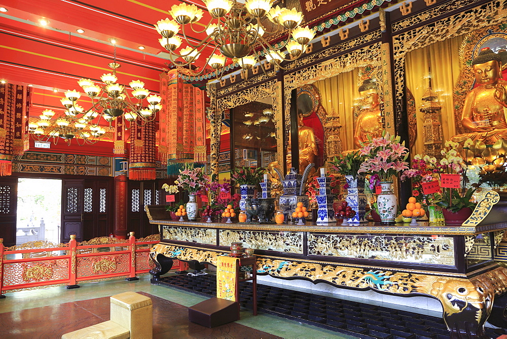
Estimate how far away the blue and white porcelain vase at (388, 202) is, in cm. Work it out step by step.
Endpoints: (387, 181), (387, 224)
Physical size ≈ 36.1 cm
Size in the image = 224 − 181 = 43 px
Focal length ≈ 360 px
Distance = focal length × physical size / size in the image = 360 × 36.1 / 43 = 302.2 cm
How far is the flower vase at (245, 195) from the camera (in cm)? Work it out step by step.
Endpoints: (246, 184), (244, 210)
Physical size ≈ 34.3 cm
Size in the image = √((246 − 244)² + (210 − 184)²) = 26 px
Distance = focal length × physical size / size in the image = 360 × 34.3 / 26 = 474.9 cm
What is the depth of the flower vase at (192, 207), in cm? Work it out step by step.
Endpoints: (192, 194), (191, 220)
Physical size ≈ 37.8 cm
Size in the image = √((192 − 191)² + (220 − 194)²) = 26 px
Distance = focal length × physical size / size in the image = 360 × 37.8 / 26 = 523.4 cm
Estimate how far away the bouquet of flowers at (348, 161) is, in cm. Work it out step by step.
Endpoints: (328, 162), (362, 162)
Physical size ≈ 32.3 cm
Size in the image = 362 − 328 = 34 px
Distance = focal length × physical size / size in the image = 360 × 32.3 / 34 = 342.0 cm
